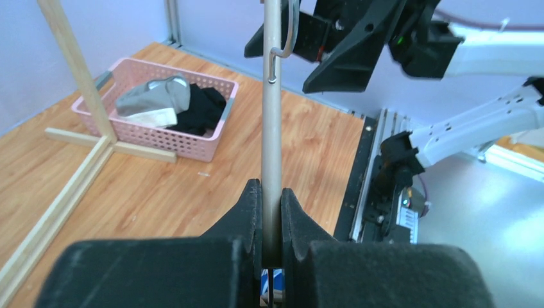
Prompt: How far are the point at <515, 52> and the point at <144, 233> from each other? Use millimetres. A rough figure will do. Return JSON.
Response: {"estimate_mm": 625}

Prompt: depth of the point at <518, 237>
Use millimetres. A rough figure will do. Return JSON.
Response: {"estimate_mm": 611}

Prompt: Please determine whether the point at <387, 140> is closer to the camera than the point at <478, 147>. Return JSON.
Response: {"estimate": true}

Prompt: How much extra depth does the point at <108, 65> have over the point at <301, 224>? Use millimetres. A rough figure will do. Return JSON.
Response: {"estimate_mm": 656}

Prompt: How far off is the point at <144, 233> from whoever took this picture? Use millimetres. A rough figure will do. Return JSON.
Response: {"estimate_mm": 487}

